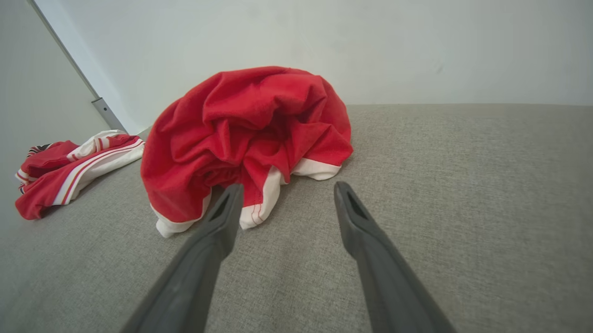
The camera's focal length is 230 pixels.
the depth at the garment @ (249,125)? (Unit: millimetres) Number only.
174

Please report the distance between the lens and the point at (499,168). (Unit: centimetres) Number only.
17.7

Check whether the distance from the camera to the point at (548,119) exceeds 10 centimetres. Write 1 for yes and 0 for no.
1

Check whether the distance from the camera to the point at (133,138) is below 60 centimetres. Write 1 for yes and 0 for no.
1

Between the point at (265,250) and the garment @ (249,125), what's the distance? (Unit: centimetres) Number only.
9.4

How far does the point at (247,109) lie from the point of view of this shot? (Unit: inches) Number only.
6.5

